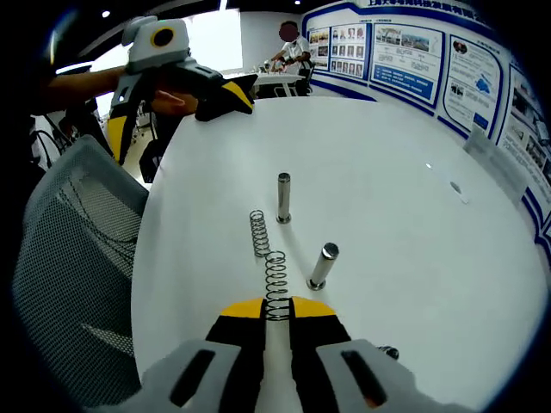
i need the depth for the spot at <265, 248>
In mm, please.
About 180 millimetres.

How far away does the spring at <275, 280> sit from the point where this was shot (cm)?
About 15.8 centimetres.

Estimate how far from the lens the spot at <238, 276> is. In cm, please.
About 15.9 centimetres.

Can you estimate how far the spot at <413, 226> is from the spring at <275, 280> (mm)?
About 192 millimetres.

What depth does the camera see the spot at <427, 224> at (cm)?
About 19.5 centimetres.

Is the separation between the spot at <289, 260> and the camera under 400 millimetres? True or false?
True.

